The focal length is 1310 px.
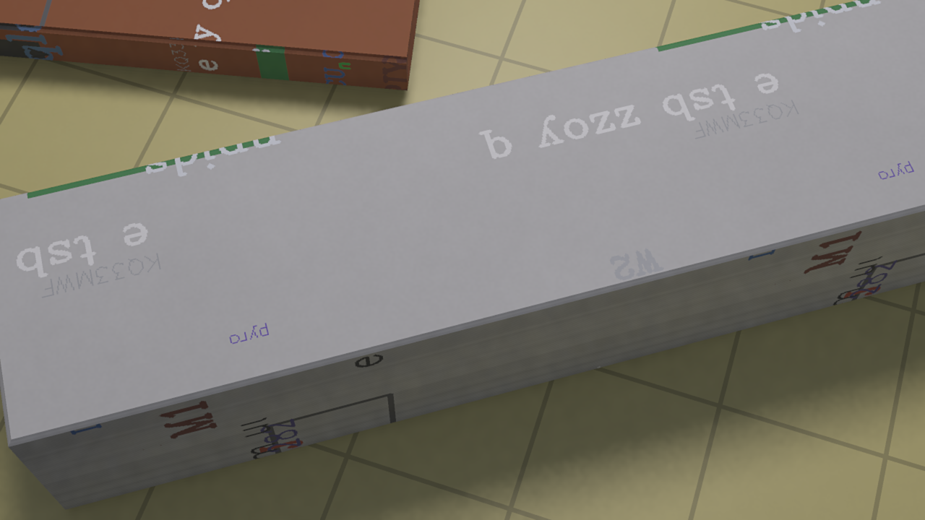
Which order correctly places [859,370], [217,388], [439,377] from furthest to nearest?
1. [859,370]
2. [439,377]
3. [217,388]

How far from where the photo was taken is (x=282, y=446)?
245mm

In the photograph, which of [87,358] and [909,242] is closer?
[87,358]

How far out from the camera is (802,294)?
0.25 m

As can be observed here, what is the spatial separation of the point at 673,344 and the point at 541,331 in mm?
38

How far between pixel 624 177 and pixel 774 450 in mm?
62

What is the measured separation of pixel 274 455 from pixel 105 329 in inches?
1.79

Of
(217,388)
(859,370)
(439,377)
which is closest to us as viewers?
(217,388)

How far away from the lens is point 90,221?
0.23 meters

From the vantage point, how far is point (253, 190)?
231mm

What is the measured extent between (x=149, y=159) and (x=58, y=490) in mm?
77

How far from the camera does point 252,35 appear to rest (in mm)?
277

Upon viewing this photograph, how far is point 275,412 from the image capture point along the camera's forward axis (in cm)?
22.9

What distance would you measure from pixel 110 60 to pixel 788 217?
0.490 ft

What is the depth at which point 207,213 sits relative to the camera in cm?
22.9

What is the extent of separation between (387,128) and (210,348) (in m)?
0.05

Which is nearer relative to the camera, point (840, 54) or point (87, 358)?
point (87, 358)

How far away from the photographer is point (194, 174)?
0.23 metres

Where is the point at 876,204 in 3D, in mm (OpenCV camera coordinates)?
(73, -10, 231)

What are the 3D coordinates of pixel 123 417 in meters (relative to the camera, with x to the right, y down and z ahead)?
(-0.055, 0.026, 0.213)

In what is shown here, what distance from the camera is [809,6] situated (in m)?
0.30

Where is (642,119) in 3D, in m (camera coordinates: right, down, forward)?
(0.033, -0.026, 0.239)
